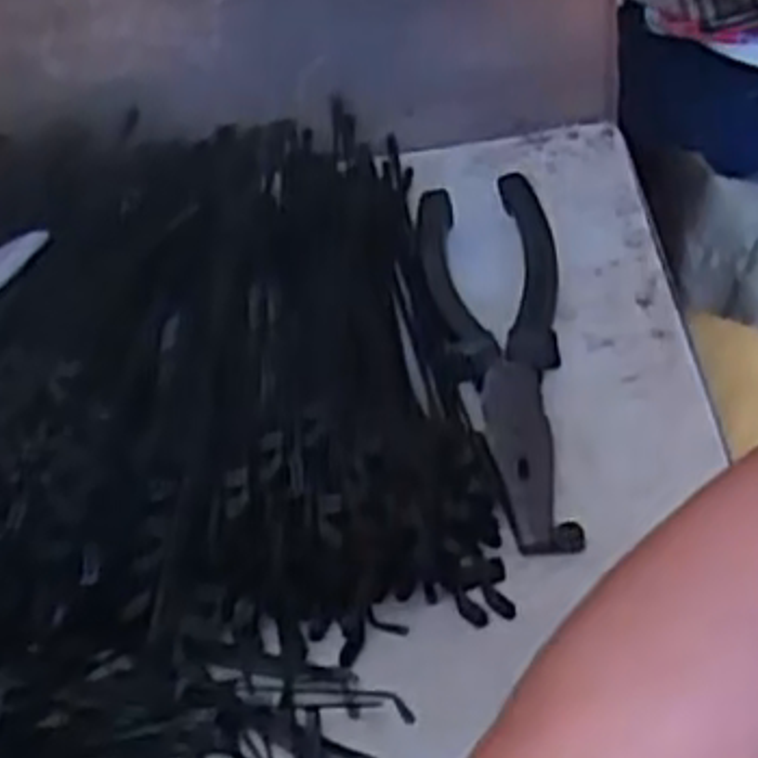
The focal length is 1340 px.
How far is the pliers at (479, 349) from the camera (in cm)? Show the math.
Edge pixels: (446, 191), (538, 552)
Real size across the view ~ 13.6 cm
Apparent size = sqrt((538 - 446)**2 + (552 - 191)**2) = 373 px
Depth = focal length * real size / apparent size = 1340 * 13.6 / 373 = 48.9 cm
